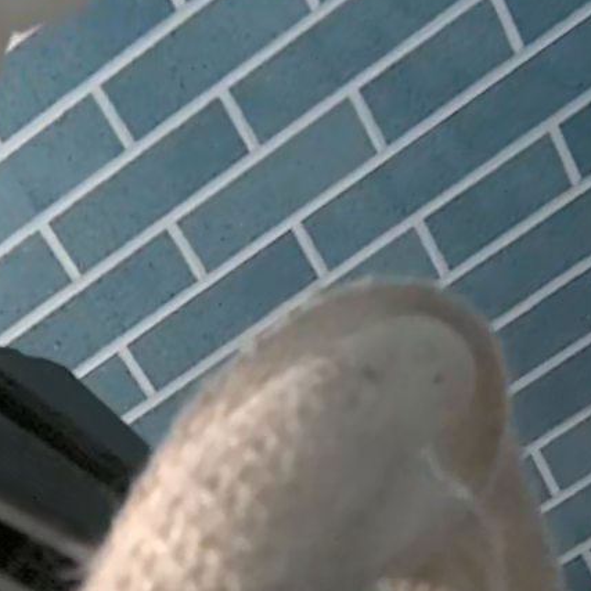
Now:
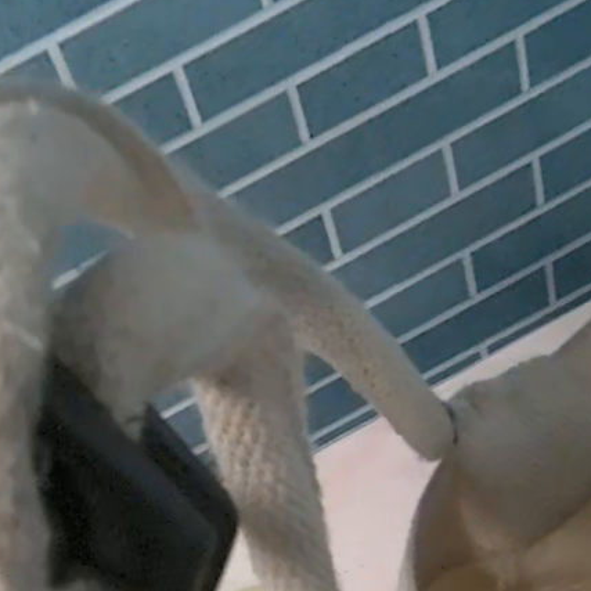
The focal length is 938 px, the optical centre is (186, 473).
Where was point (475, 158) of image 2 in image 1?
out of view
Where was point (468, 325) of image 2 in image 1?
out of view
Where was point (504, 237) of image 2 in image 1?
out of view
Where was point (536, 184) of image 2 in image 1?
out of view
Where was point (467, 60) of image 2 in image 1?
out of view
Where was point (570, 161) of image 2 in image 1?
out of view
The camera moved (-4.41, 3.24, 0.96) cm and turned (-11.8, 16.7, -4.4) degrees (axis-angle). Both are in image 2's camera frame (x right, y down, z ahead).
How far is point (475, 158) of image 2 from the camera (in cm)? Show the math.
In image 1: out of view, so can't triangulate
Estimated depth ≈ 64.8 cm
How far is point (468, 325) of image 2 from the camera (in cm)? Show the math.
In image 1: out of view, so can't triangulate
Estimated depth ≈ 72.0 cm
